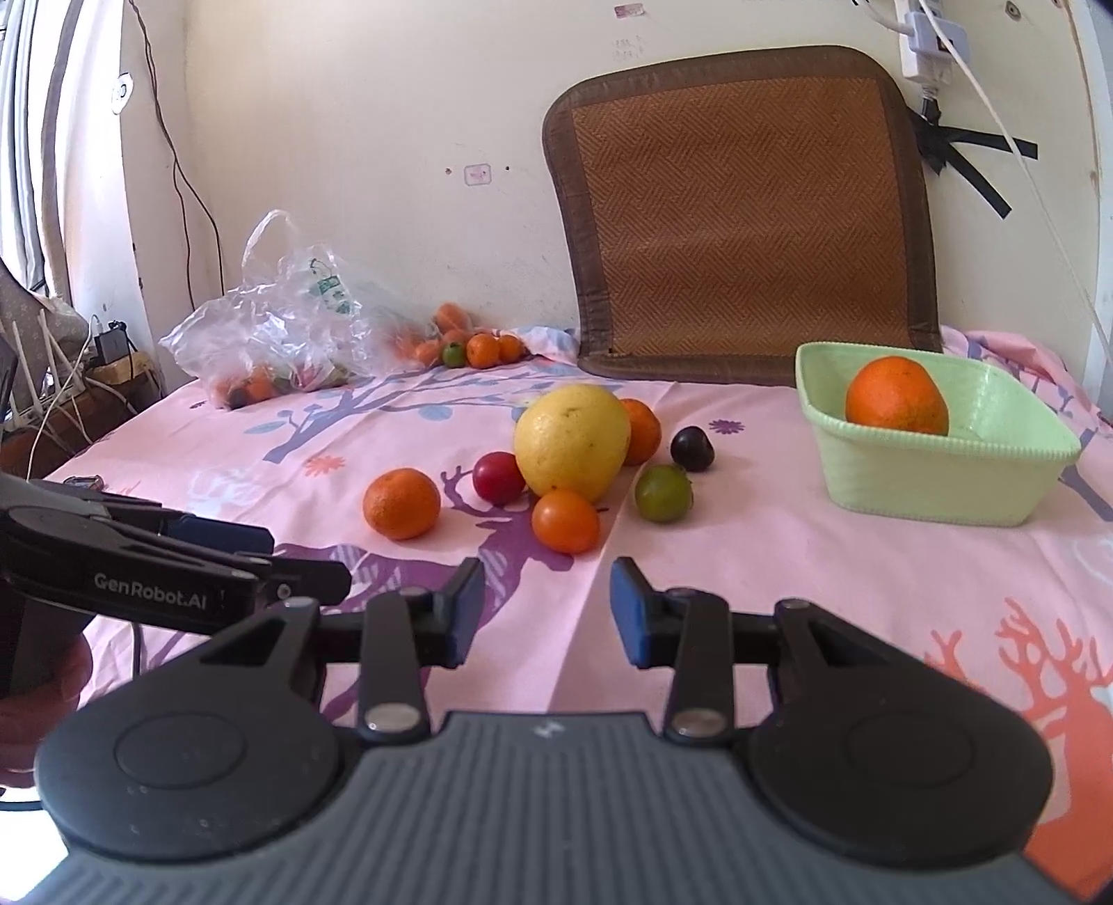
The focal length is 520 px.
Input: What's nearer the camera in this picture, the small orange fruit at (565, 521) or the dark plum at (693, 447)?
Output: That would be the small orange fruit.
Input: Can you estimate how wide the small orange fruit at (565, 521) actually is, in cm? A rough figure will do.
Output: It measures about 3cm.
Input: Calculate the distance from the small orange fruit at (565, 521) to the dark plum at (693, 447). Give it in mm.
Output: Best guess: 101mm.
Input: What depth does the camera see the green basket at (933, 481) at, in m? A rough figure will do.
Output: 0.20m or so.
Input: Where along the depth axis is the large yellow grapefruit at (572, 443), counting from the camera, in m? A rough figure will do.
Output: Looks like 0.24m.
